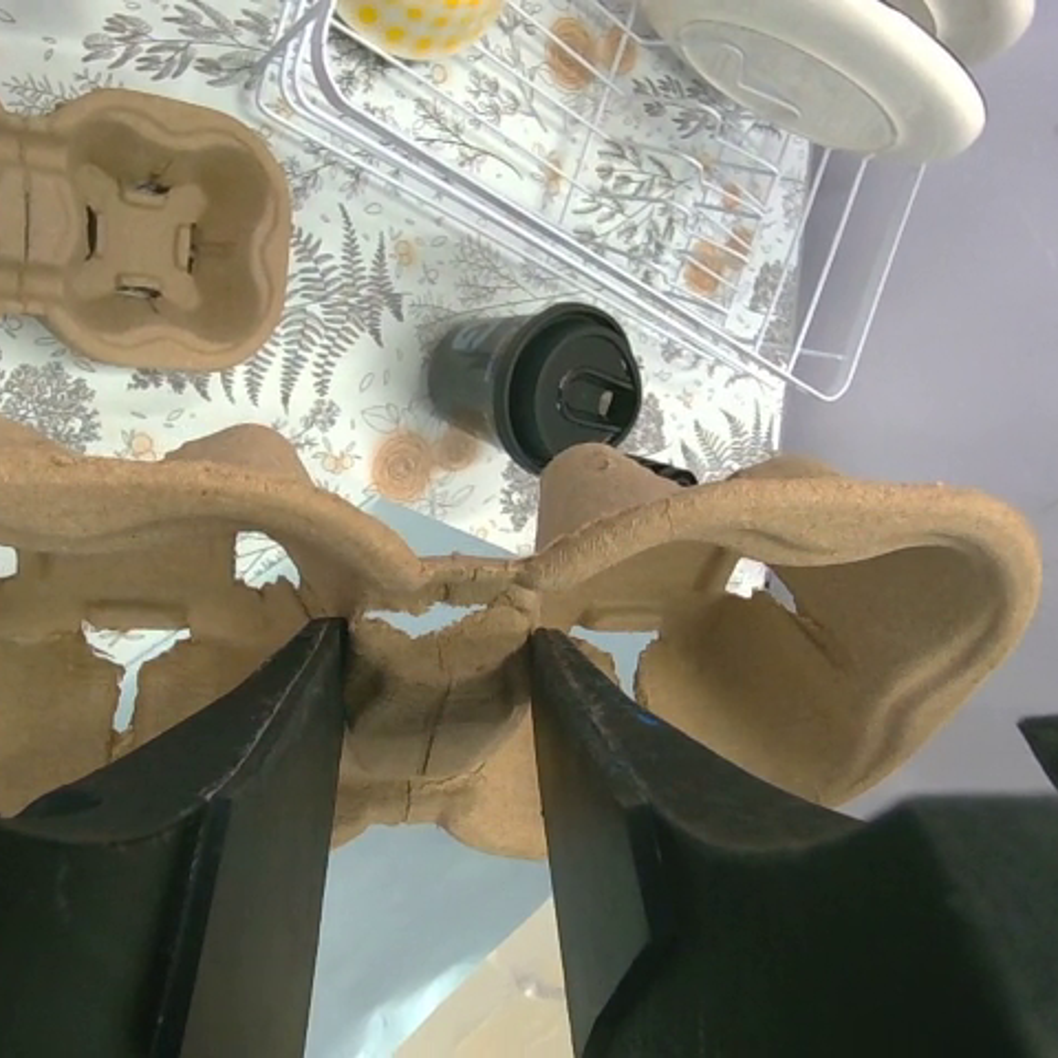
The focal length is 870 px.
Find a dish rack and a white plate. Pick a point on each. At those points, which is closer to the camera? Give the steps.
Dish rack: pixel (565, 142), depth ~ 52.3 cm
White plate: pixel (849, 76), depth ~ 41.3 cm
Compare the depths: 41.3 < 52.3
Closer: white plate
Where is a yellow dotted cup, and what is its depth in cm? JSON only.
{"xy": [428, 38], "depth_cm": 41.9}
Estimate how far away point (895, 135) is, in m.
0.452
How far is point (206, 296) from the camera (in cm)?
40.0
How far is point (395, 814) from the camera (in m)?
0.164
